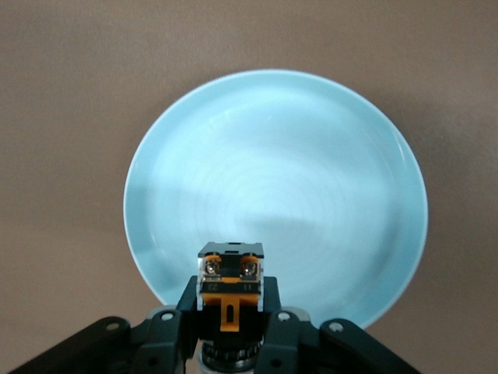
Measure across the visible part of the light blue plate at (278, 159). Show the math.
True size ≈ 18.0 cm
Opposite edges: (129, 172), (427, 216)
Size in pixels = sqrt((427 - 129)^2 + (216 - 172)^2) = 301 px
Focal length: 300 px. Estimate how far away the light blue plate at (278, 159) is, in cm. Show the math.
Depth = focal length * true size / size in pixels = 300 * 18.0 / 301 = 17.9 cm
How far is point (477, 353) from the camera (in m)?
0.219
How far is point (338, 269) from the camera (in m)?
0.204
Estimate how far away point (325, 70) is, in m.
0.175
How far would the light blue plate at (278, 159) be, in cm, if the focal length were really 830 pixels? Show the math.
Depth = focal length * true size / size in pixels = 830 * 18.0 / 301 = 49.6 cm
